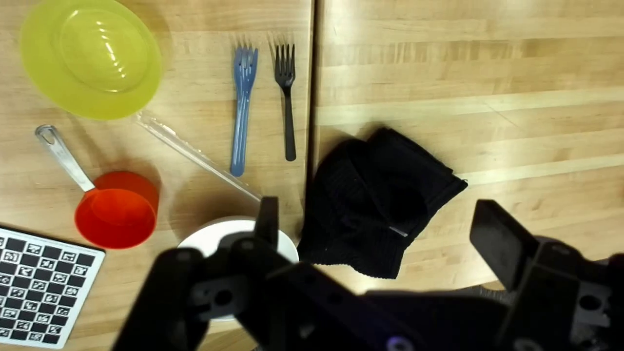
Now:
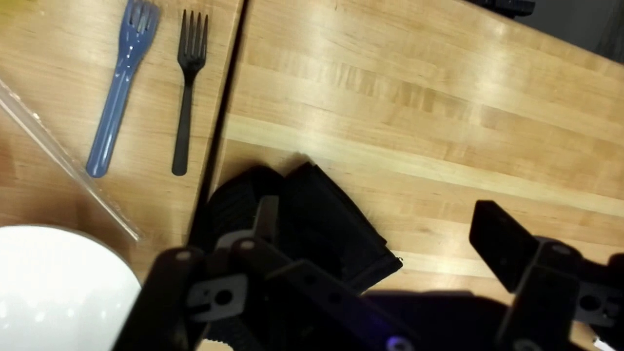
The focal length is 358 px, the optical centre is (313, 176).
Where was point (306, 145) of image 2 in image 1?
[379, 113]
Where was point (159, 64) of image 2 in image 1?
[263, 87]
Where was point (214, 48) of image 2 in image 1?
[299, 62]
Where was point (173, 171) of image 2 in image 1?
[287, 159]
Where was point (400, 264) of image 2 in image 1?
[466, 184]
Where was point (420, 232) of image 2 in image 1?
[479, 155]
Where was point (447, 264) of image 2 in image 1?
[504, 174]
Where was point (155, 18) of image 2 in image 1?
[255, 56]
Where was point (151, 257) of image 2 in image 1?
[283, 219]
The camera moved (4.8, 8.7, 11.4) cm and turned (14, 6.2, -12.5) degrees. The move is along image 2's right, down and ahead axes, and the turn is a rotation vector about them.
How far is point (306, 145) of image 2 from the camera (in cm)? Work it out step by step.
In image 1: (379, 113)
Lens distortion: small
Without the rotation = (379, 113) rotated by (-14, -6.2, 12.5) degrees = (342, 212)
Disparity in y = 212 - 145 = 67 px
Pixels from centre = 212 - 176 = 36 px
Depth = (focal length * move down - pixels from centre * move ahead) / disparity = (358 * 8.7 - 36 * 11.4) / 67 = (3114.6 - 410.4) / 67 = 2704.2 / 67 = 40.4 cm
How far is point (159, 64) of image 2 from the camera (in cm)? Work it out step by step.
In image 1: (263, 87)
Lens distortion: small
Without the rotation = (263, 87) rotated by (-14, -6.2, 12.5) degrees = (236, 162)
Disparity in y = 162 - 64 = 98 px
Pixels from centre = 162 - 176 = -14 px
Depth = (focal length * move down - pixels from centre * move ahead) / disparity = (358 * 8.7 - (-14) * 11.4) / 98 = (3114.6 - (-159.6)) / 98 = 3274.2 / 98 = 33.4 cm
